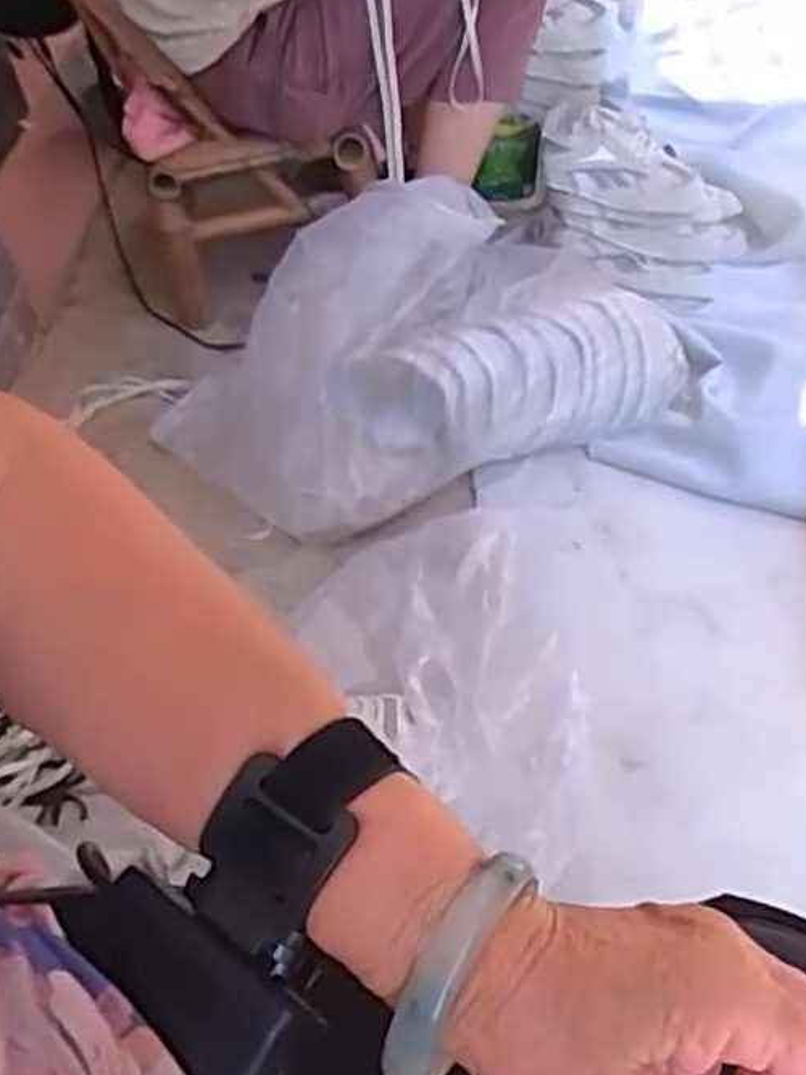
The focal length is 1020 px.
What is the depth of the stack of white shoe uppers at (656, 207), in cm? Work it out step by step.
Edge pixels: (547, 119), (737, 256)
Physical size ≈ 31.2 cm
Apparent size = √((737 - 547)² + (256 - 119)²) = 234 px
Depth = focal length · physical size / apparent size = 1020 · 31.2 / 234 = 136.0 cm
